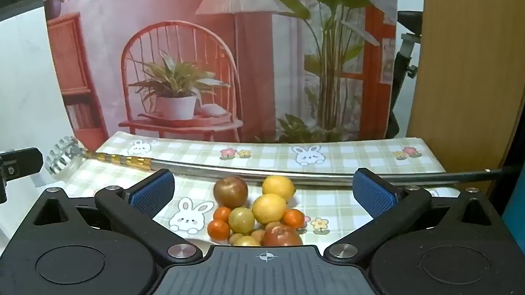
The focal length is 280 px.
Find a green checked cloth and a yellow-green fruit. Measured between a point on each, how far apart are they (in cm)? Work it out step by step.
Green checked cloth: at (332, 213), depth ≈ 47.7 cm
Yellow-green fruit: at (279, 185), depth ≈ 49.4 cm
Difference across the image ≈ 11.3 cm
Depth difference = 49.4 - 47.7 = 1.7 cm
Total distance = sqrt(difference across the image^2 + depth difference^2) = sqrt(11.3^2 + 1.7^2) = 11.4 cm
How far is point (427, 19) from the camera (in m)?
0.581
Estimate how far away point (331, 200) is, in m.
0.506
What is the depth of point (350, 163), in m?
0.614
